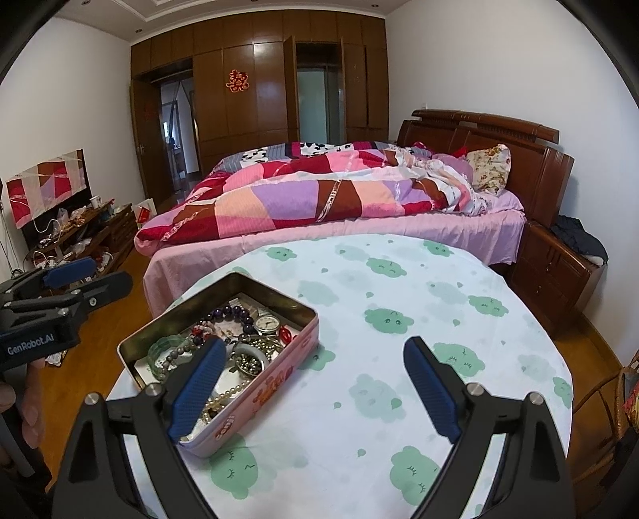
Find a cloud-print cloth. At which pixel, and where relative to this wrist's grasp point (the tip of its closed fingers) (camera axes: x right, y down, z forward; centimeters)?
(399,288), offset (13.1, -1.3, 22.2)

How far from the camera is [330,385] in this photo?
0.234 m

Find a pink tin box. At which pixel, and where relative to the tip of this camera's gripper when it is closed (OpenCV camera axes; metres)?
(276, 383), offset (-0.036, 0.073, 0.094)

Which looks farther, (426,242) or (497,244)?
(497,244)

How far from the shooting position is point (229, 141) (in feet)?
8.879

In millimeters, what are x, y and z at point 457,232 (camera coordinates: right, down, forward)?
(644, -176, 932)

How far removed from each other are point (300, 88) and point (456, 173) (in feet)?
10.465

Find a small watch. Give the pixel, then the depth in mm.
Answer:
(266, 322), 291 mm

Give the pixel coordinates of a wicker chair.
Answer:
(615, 391)

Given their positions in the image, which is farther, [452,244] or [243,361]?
[452,244]

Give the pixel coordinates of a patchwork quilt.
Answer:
(320, 196)

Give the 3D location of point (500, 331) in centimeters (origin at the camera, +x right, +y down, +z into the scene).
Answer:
(25.8, 8.0, 25.5)

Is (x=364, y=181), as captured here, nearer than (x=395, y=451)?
No

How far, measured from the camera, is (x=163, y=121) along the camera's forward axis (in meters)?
2.950

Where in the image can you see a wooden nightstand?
[559, 272]

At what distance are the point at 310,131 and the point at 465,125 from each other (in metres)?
2.583

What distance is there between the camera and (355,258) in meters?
0.423

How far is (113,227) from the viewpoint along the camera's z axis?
1.524 meters

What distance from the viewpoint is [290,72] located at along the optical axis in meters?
2.202

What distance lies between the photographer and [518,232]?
0.983 meters

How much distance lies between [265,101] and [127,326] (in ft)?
9.494

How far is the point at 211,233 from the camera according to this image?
0.822 metres

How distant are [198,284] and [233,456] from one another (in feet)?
0.914
